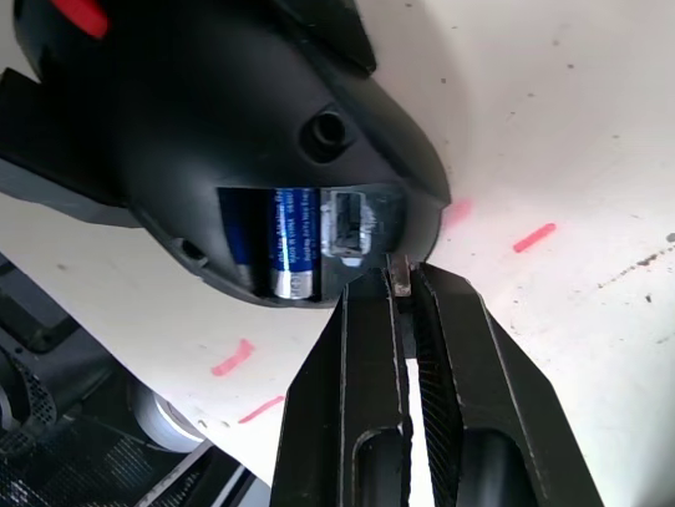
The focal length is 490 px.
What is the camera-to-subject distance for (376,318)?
79 mm

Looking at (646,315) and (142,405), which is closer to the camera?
(646,315)

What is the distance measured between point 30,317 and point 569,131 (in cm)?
31.2

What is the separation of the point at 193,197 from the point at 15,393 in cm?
26.8

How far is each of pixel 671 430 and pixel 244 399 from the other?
0.141m

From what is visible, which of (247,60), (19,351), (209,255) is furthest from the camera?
(19,351)

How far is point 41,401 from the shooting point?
30.5 cm

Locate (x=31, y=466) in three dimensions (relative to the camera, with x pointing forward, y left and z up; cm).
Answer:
(60.3, 37.0, -25.8)

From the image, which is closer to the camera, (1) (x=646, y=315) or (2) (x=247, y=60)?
(2) (x=247, y=60)

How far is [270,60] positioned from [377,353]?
0.056 metres

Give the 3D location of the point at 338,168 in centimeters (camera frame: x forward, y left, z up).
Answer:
(9.6, 0.0, 1.7)

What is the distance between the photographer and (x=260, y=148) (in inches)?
3.70

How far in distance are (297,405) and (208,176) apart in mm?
54

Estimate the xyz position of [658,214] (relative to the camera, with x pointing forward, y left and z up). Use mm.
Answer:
(120, -81, 10)

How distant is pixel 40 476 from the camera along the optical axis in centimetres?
60.9

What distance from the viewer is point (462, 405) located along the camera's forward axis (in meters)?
0.061

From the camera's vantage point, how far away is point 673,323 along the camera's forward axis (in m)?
0.132

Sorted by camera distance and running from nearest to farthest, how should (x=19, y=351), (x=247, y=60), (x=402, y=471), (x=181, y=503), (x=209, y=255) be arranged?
(x=402, y=471), (x=247, y=60), (x=209, y=255), (x=19, y=351), (x=181, y=503)

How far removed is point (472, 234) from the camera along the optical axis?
0.133 metres

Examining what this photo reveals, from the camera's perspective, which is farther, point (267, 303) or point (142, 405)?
point (142, 405)

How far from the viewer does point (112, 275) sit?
17.0cm

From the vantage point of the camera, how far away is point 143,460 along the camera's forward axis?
23.17 inches

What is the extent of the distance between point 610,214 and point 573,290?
2.4 cm
